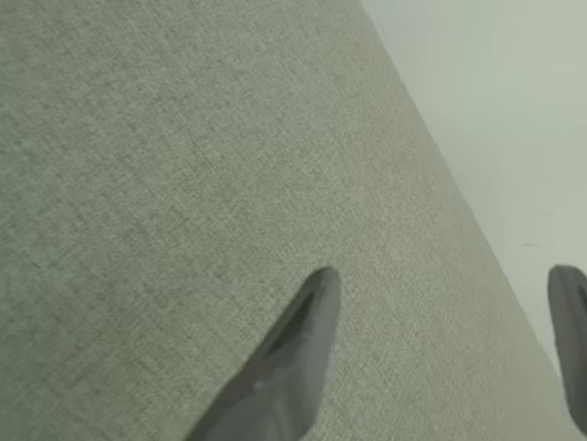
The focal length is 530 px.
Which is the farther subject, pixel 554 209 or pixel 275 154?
pixel 554 209

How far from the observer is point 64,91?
0.180m

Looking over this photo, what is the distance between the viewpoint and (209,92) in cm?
22.5

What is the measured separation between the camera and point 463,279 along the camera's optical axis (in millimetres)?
353

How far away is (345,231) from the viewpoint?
0.845 feet

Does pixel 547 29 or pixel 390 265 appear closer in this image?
pixel 390 265

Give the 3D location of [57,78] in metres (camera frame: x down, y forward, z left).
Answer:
(-0.041, 0.180, 0.068)

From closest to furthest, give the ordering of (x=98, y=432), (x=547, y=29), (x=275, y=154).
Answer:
(x=98, y=432), (x=275, y=154), (x=547, y=29)

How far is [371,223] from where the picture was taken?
28.0 cm

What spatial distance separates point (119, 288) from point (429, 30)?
1.613ft

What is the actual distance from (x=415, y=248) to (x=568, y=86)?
0.348m

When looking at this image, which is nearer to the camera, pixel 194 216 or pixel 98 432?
pixel 98 432

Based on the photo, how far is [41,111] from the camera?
17.3cm

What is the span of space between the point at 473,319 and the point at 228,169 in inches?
8.37

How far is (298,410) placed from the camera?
3.44 inches

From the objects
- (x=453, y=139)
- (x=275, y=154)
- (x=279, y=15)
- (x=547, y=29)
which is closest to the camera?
(x=275, y=154)

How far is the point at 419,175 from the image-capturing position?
36.0 centimetres

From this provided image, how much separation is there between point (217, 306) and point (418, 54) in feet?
1.544

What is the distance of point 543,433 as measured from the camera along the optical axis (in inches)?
14.71

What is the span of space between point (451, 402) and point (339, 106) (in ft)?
0.585

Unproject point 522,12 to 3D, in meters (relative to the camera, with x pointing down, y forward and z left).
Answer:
(-0.216, 0.513, -0.231)

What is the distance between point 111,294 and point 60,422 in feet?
0.121

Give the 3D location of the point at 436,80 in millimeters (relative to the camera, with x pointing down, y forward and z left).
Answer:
(-158, 580, -158)
